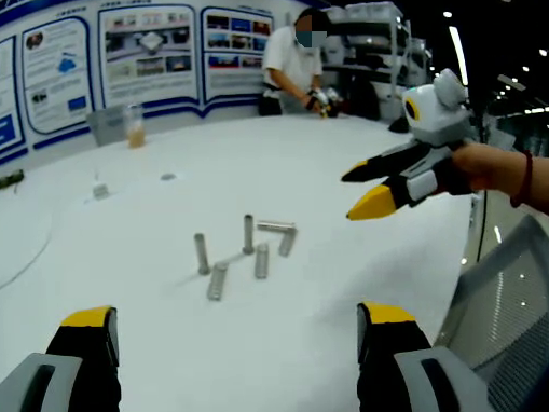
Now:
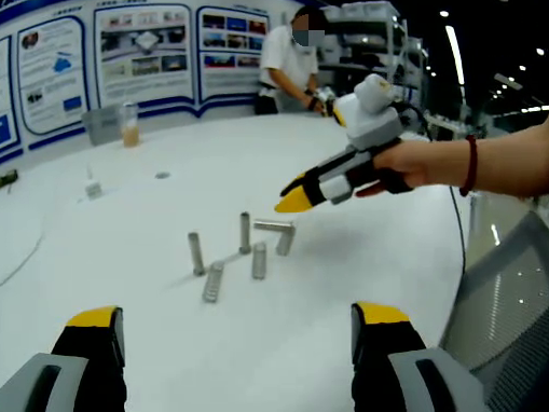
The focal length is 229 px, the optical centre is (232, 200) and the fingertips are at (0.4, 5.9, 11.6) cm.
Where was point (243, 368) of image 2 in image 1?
[244, 363]
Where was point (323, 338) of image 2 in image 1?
[323, 337]
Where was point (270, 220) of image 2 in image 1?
[272, 222]
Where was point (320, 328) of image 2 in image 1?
[321, 328]
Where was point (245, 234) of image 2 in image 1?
[248, 235]
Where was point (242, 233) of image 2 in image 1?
[245, 234]
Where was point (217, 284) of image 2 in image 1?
[221, 283]
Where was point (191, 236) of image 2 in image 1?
[197, 237]
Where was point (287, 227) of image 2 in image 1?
[289, 228]
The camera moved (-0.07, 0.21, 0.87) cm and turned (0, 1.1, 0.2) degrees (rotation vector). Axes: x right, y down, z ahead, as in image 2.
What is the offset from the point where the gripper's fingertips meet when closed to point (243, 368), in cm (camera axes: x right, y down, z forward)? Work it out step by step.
Same point in image 1: (244, 363)
Lens distortion: too large to triangulate
Depth ≈ 16.2 cm
Right of the camera ≈ 0.9 cm
Down from the camera ≈ 14.7 cm
From the fingertips = (right, down, depth) - fingertips = (0.9, 14.7, 16.2) - (0.4, 5.9, 11.6) = (0.5, 8.8, 4.6) cm
Would the fingertips close on that exact spot? no
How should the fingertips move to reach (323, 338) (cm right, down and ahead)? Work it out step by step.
Same point in image 1: (323, 337)
Lens distortion: too large to triangulate
Depth ≈ 18.1 cm
Right of the camera ≈ 8.8 cm
Down from the camera ≈ 13.3 cm
From the fingertips = (right, down, depth) - fingertips = (8.8, 13.3, 18.1) - (0.4, 5.9, 11.6) = (8.4, 7.4, 6.5) cm
Would the fingertips close on that exact spot? no
